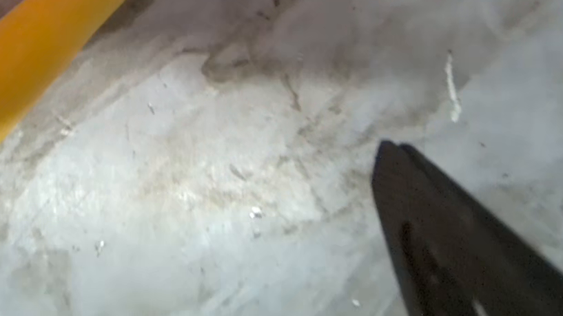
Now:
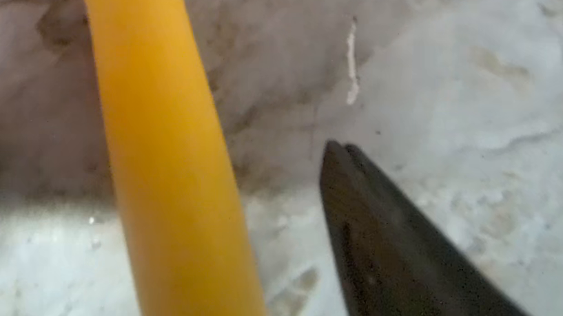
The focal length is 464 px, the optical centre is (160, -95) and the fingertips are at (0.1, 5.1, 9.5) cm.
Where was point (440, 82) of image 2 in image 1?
[536, 101]
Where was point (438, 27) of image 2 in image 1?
[527, 53]
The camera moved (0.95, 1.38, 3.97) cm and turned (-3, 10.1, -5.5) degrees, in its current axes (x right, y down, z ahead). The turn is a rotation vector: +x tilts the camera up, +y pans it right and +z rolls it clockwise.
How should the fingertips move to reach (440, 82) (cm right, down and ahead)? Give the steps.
Match in image 1: (536, 101)
Lens distortion: small
With the camera's turn undone = (536, 101) rotated by (3, -10.1, 5.5) degrees = (395, 80)
Disparity in x = 395 - 440 = -45 px
Pixels from centre = 395 - 160 = 235 px
Depth = (focal length * move right - pixels from centre * move ahead) / disparity = (464 * 0.95 - 235 * 3.97) / (-45) = (440.8 - 932.95) / (-45) = -492.15 / (-45) = 10.9 cm
Right of the camera ~ 6.6 cm
Down from the camera ~ 3.9 cm
From the fingertips = (right, down, depth) - fingertips = (6.6, 3.9, 10.9) - (0.1, 5.1, 9.5) = (6.5, -1.2, 1.4) cm
Between the fingers? no
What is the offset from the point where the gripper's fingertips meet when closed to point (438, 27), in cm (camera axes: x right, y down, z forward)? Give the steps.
Match in image 1: (527, 53)
Lens distortion: small
With the camera's turn undone = (527, 53) rotated by (3, -10.1, 5.5) degrees = (393, 39)
Disparity in x = 393 - 438 = -45 px
Pixels from centre = 393 - 160 = 233 px
Depth = (focal length * move right - pixels from centre * move ahead) / disparity = (464 * 0.95 - 233 * 3.97) / (-45) = (440.8 - 925.01) / (-45) = -484.21 / (-45) = 10.8 cm
Right of the camera ~ 6.5 cm
Down from the camera ~ 2.6 cm
From the fingertips = (right, down, depth) - fingertips = (6.5, 2.6, 10.8) - (0.1, 5.1, 9.5) = (6.4, -2.5, 1.3) cm
Between the fingers? no
